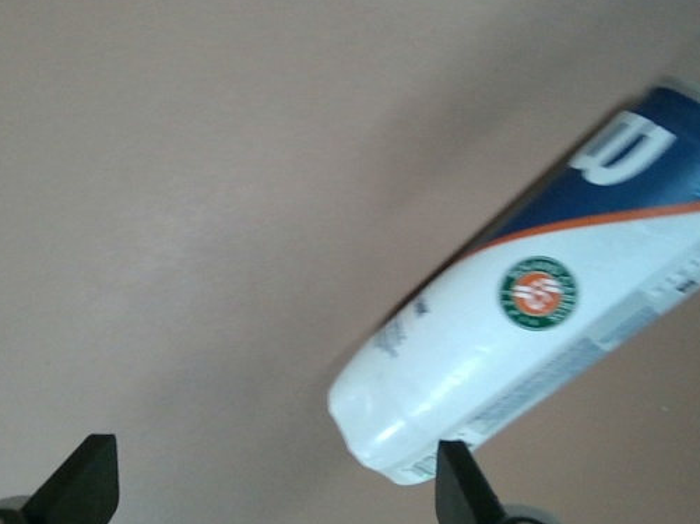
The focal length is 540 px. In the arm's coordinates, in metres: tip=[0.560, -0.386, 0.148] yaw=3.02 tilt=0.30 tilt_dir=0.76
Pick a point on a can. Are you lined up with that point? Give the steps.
Can: at (644, 217)
Spot straight below the gripper: (344, 292)
Error right in the picture: about 0.122 m
Error up in the picture: about 0.063 m
Picture right, in the arm's axes = (cos(yaw), sin(yaw)) = (cos(3.02), sin(3.02)) = (-0.993, 0.121)
Picture up, in the arm's axes = (-sin(yaw), cos(yaw)) = (-0.121, -0.993)
Move = error right * picture right + error up * picture up = 0.122 * (-0.993, 0.121) + 0.063 * (-0.121, -0.993) = (-0.129, -0.048) m
New position = tip + move = (0.560, -0.386) + (-0.129, -0.048) = (0.431, -0.434) m
Distance to move = sqrt((-0.129)^2 + (-0.048)^2) = 0.138 m
Lined up (within 0.02 m)? 0.138 >= 0.02, so no
